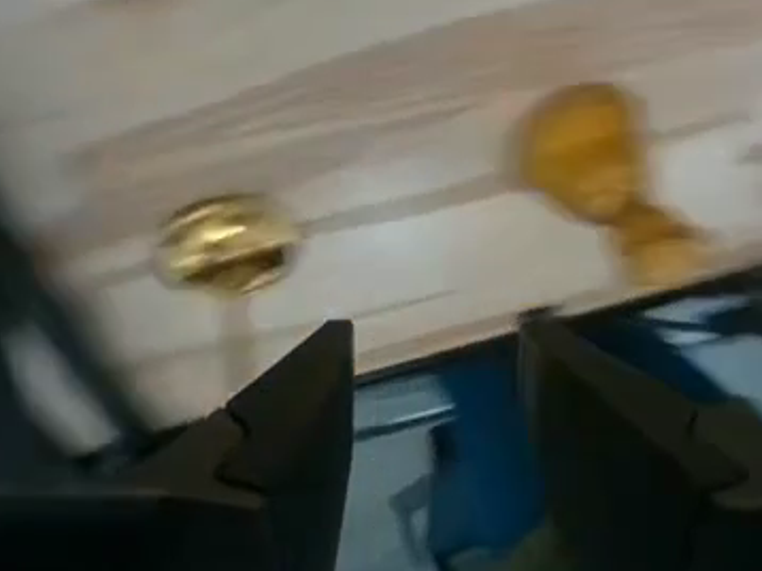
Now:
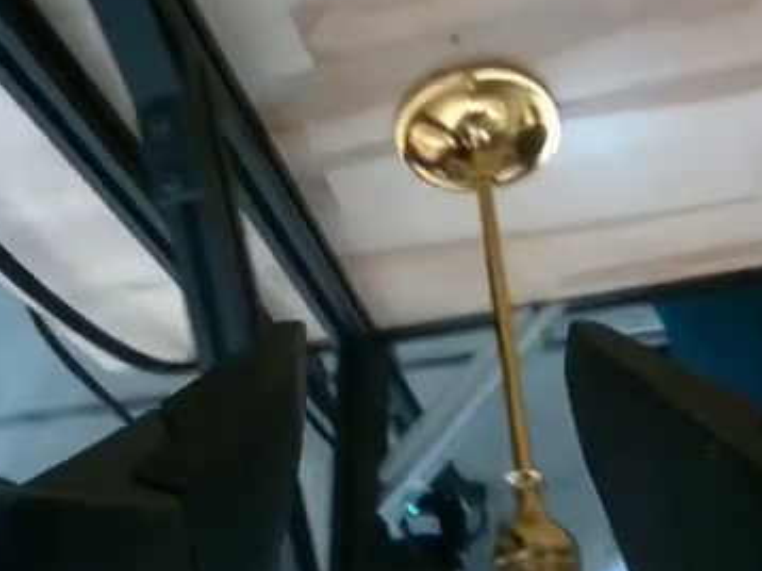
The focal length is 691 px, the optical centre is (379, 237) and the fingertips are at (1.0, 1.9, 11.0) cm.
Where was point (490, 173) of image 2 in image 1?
[245, 283]
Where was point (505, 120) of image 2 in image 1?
[255, 239]
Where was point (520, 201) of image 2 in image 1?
[270, 304]
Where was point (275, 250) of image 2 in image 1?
[52, 364]
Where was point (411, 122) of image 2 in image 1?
[175, 244]
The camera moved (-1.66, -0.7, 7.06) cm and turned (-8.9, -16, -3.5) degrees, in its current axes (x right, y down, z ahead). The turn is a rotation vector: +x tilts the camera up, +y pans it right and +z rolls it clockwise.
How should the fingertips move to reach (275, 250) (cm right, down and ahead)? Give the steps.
Same point in image 1: (52, 364)
Lens distortion: small
Corrected for the turn = (52, 364) rotated by (8.9, 16, 3.5) degrees = (265, 236)
Parallax in y = 236 - 250 = -14 px
Pixels from centre = 236 - 237 = -1 px
Depth = (focal length · move down - pixels from centre · move ahead) / parallax = (691 · (-0.7) - (-1) · 7.06) / (-14) = (-483.7 - (-7.06)) / (-14) = -476.64 / (-14) = 34.0 cm
Right of the camera = (x - centre x) · depth / focal length = (275 - 379) · 34.0 / 691 = -5.1 cm
Down from the camera = (y - centre y) · depth / focal length = (250 - 237) · 34.0 / 691 = 0.6 cm
Offset = (right, down, depth) - fingertips = (-5.1, 0.6, 34.0) - (1.0, 1.9, 11.0) = (-6.1, -1.3, 23.0) cm
If I closed now, would that point be between the fingertips? no
